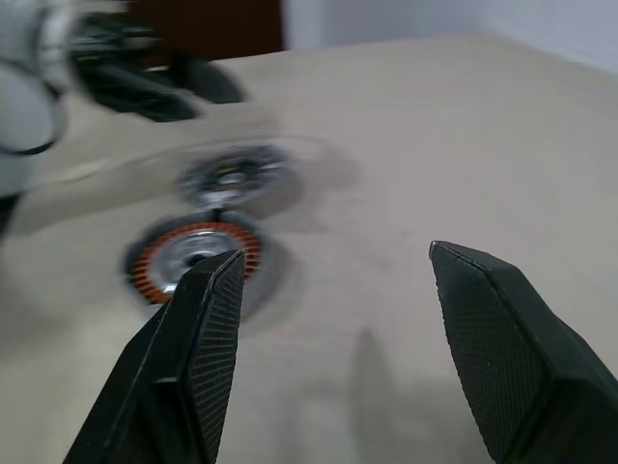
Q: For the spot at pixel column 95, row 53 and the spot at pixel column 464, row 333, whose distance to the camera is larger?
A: The spot at pixel column 95, row 53.
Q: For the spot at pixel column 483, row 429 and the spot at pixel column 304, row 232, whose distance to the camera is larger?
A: The spot at pixel column 304, row 232.
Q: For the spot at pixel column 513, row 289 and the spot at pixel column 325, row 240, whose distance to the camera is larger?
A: The spot at pixel column 325, row 240.
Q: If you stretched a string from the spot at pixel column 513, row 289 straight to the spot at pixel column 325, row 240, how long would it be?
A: ~20.4 cm.
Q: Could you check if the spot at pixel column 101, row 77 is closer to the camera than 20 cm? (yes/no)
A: No.
